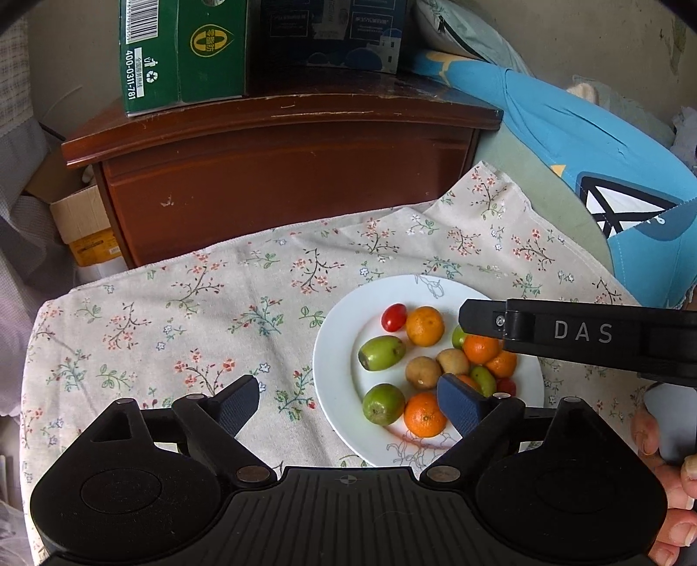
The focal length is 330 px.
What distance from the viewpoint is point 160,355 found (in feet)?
0.817

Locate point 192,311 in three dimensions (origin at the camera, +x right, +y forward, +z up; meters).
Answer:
(-0.146, 0.280, -0.011)

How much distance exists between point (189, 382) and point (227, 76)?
0.258 meters

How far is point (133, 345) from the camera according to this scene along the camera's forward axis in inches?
9.84

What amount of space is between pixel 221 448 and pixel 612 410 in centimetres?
35.9

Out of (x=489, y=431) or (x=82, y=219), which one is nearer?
(x=489, y=431)

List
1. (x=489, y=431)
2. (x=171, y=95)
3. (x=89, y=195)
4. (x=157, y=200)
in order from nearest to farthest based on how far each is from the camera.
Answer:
(x=489, y=431) < (x=171, y=95) < (x=157, y=200) < (x=89, y=195)

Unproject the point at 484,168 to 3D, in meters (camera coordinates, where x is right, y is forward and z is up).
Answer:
(0.159, 0.336, 0.155)

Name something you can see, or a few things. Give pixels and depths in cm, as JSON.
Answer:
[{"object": "brown wooden cabinet", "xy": [279, 173], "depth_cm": 31.6}, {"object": "white plate", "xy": [337, 361], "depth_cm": 25.5}, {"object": "floral cloth", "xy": [174, 322], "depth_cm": 27.2}, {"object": "cardboard box", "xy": [82, 222], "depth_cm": 34.7}, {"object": "blue cushion", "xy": [610, 173], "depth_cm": 22.4}, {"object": "dark blue carton", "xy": [330, 31], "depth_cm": 38.2}]

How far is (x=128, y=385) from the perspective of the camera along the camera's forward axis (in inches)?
8.83

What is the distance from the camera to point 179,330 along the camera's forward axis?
26.8 centimetres

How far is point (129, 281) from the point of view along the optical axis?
11.54 inches

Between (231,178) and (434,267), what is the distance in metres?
0.235

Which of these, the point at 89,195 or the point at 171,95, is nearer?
the point at 171,95

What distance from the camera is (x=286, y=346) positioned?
272 mm

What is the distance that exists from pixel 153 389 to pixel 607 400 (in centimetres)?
43.5

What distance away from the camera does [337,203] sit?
1.231ft

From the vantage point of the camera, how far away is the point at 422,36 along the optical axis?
399 millimetres
